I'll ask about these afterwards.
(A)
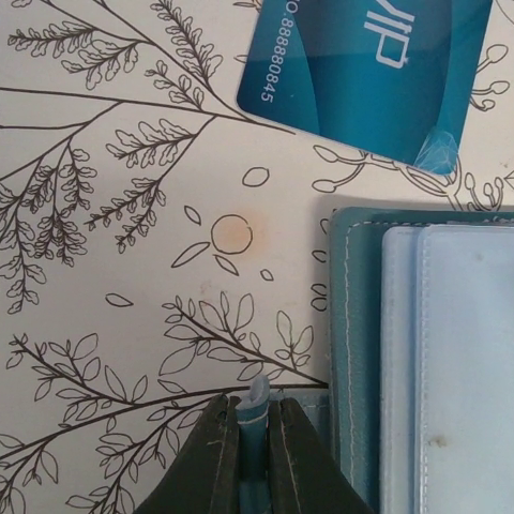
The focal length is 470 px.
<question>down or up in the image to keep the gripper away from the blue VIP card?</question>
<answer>Down.</answer>
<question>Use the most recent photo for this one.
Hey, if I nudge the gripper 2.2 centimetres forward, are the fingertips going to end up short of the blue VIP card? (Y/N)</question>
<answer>Y.</answer>
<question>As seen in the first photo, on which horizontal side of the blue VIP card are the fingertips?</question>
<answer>Left.</answer>
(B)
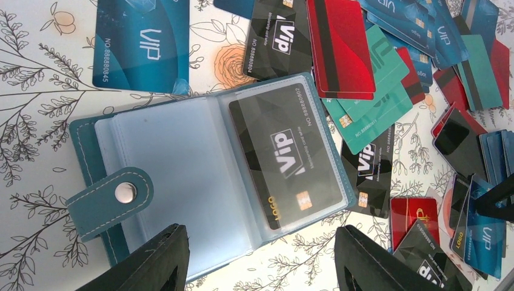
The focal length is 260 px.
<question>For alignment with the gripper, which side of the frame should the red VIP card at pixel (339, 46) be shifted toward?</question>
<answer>Left.</answer>
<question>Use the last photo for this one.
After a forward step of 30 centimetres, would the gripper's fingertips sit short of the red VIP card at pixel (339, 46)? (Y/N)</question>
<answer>N.</answer>
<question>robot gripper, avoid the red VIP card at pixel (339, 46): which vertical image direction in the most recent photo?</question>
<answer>Down.</answer>
